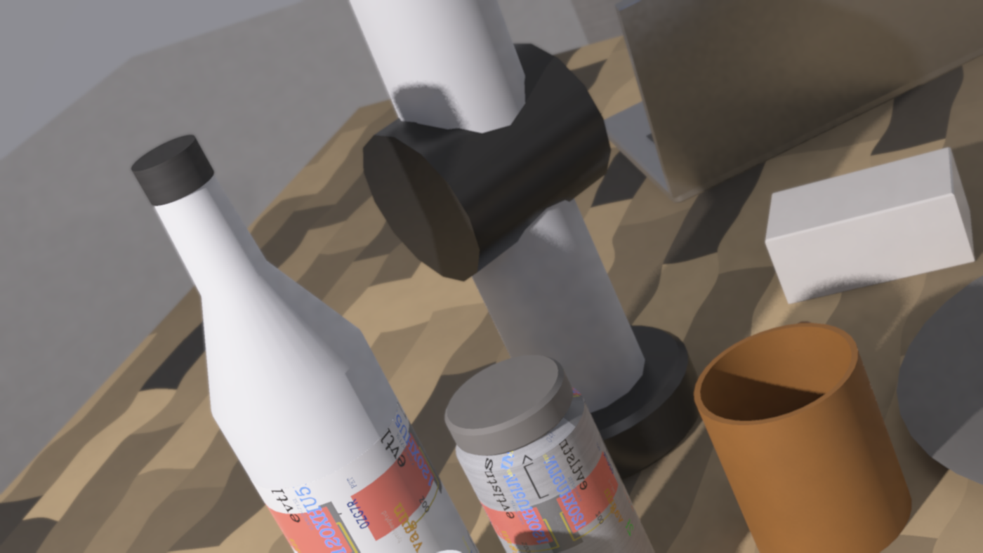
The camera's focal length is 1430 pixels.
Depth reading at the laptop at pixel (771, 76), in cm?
Relative to the camera, the laptop at pixel (771, 76) sits at a depth of 102.0 cm.

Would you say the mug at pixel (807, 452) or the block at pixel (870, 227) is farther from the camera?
For the mug at pixel (807, 452) versus the block at pixel (870, 227), the deeper object is the block.

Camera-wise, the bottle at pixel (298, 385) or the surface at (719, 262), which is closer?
Looking at the bottle at pixel (298, 385) and the surface at (719, 262), what sits nearer the lens is the bottle at pixel (298, 385).

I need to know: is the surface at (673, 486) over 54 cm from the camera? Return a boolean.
True

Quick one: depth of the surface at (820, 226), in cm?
Looking through the camera, the surface at (820, 226) is about 85.5 cm away.

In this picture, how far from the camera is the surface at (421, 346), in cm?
Along the camera's viewing axis, the surface at (421, 346) is 104.8 cm out.

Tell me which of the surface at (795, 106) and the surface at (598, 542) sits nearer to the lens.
Of the surface at (795, 106) and the surface at (598, 542), the shallower in depth is the surface at (598, 542).

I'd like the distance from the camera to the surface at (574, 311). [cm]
The surface at (574, 311) has a depth from the camera of 78.1 cm.

